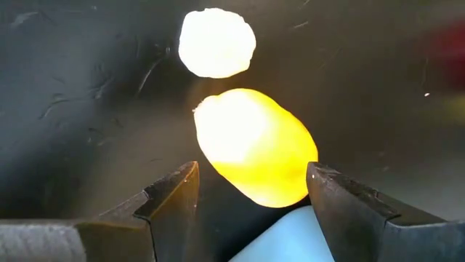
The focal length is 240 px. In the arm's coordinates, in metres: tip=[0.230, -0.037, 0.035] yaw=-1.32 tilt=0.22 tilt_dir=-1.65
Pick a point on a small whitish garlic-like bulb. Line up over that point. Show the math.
Small whitish garlic-like bulb: at (217, 42)
Spot straight below the gripper: (255, 173)
Offset right in the picture: about -0.013 m
Offset up in the picture: about 0.057 m
Picture right, in the arm's axes = (cos(yaw), sin(yaw)) = (cos(-1.32), sin(-1.32)) = (0.248, -0.969)
Picture up, in the arm's axes = (-sin(yaw), cos(yaw)) = (0.969, 0.248)
Move = offset right * picture right + offset up * picture up = -0.013 * (0.248, -0.969) + 0.057 * (0.969, 0.248) = (0.052, 0.027) m
Target = tip + move = (0.230, -0.037) + (0.052, 0.027) = (0.282, -0.010) m
Distance to move = sqrt(0.052^2 + 0.027^2) = 0.059 m
Lined up already (within 0.02 m)? 0.059 >= 0.02, so no
